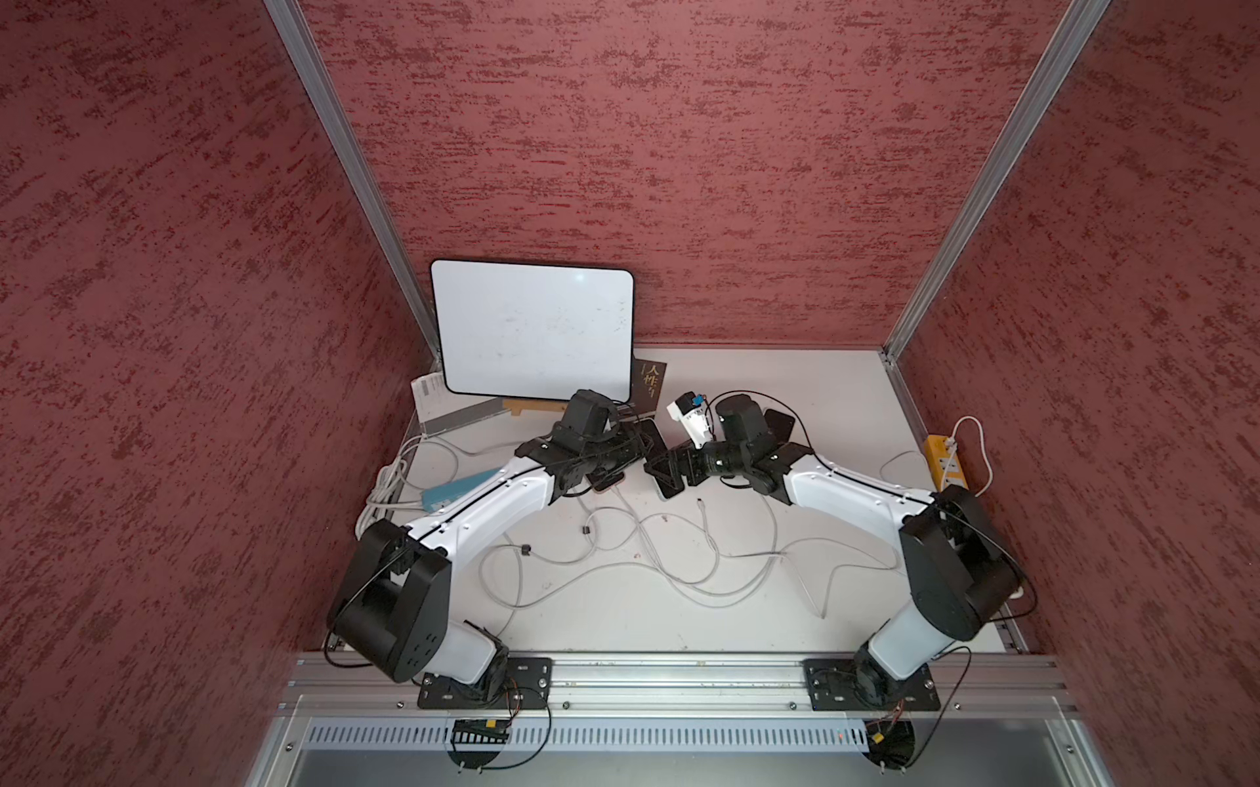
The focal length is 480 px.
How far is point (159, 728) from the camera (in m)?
0.552
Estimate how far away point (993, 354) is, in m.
0.924
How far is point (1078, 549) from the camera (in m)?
0.743
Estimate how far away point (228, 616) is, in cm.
64.1
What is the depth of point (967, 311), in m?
0.999
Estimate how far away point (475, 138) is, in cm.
86.7
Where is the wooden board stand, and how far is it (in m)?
(516, 406), 1.091 m
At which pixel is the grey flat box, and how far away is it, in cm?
(441, 412), 108.8 cm
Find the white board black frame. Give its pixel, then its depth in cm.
(506, 329), 100.7 cm
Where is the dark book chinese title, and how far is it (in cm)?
(648, 374), 116.0 cm
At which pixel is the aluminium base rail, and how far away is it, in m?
(732, 688), 0.765 m
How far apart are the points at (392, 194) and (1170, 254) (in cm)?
125.5
